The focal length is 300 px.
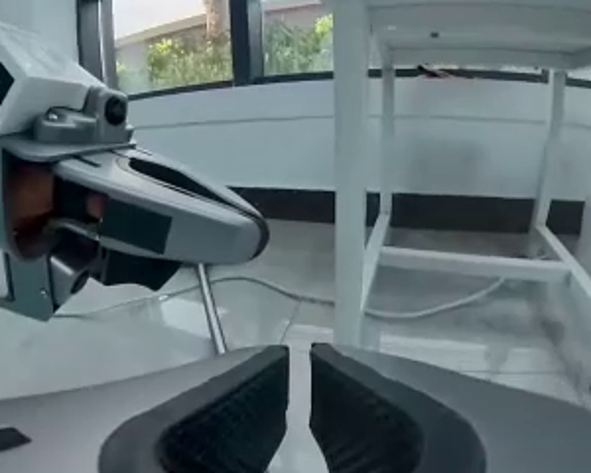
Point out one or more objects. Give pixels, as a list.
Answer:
- handle [207,300]

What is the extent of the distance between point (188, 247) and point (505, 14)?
0.31 m

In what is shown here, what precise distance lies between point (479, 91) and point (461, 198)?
22.9 centimetres

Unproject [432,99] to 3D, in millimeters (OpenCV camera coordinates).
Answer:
(278, -272, 521)

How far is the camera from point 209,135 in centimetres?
69.9

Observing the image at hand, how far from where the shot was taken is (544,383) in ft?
0.93

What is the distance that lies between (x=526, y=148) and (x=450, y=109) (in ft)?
0.61

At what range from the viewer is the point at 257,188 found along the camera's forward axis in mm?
718

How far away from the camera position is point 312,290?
478 millimetres

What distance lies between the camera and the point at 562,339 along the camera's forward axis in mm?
330

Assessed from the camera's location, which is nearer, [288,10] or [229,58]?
[288,10]

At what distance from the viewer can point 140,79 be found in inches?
47.82

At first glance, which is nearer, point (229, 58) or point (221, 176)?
point (221, 176)

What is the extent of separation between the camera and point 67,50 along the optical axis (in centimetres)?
102.0

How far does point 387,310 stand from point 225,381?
0.38 m

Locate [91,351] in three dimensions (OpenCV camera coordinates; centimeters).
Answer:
(-28.7, 17.0, 36.7)

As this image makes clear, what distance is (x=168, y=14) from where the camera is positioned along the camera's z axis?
1018 mm

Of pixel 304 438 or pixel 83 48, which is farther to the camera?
pixel 83 48
